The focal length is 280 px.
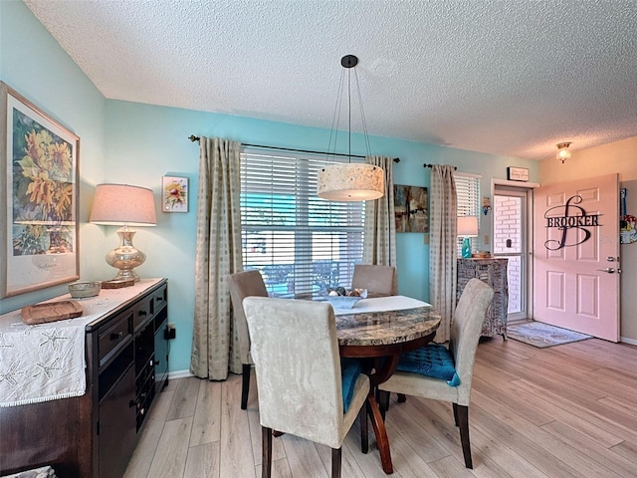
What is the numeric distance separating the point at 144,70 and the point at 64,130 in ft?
2.26

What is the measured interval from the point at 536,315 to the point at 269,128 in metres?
4.58

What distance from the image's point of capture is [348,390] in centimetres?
143

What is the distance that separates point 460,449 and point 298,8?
2.65 meters

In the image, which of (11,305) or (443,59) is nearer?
(11,305)

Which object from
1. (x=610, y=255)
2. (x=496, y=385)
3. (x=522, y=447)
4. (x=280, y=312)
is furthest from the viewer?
(x=610, y=255)

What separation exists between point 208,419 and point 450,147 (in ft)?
12.8

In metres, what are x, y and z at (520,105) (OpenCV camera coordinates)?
(1.78, -1.18, 2.52)

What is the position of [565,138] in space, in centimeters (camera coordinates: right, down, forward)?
(295, -119, 339)

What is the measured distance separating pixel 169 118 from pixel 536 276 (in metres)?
5.16

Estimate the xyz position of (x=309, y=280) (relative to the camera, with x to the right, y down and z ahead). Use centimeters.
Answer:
(-10, 44, 304)

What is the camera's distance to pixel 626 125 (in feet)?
9.83

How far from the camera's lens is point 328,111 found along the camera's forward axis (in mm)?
2678

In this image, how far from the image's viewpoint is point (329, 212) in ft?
10.3

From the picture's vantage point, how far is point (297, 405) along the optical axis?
4.22 feet

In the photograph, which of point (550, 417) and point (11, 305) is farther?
point (550, 417)

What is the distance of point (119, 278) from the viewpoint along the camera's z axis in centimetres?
208

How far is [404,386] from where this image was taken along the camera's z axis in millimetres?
1671

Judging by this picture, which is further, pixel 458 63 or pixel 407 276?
pixel 407 276

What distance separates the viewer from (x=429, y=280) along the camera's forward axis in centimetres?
353

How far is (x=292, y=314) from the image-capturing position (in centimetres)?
120

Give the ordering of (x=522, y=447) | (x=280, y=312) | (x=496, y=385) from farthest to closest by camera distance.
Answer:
(x=496, y=385)
(x=522, y=447)
(x=280, y=312)

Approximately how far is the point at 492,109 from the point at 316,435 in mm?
2939
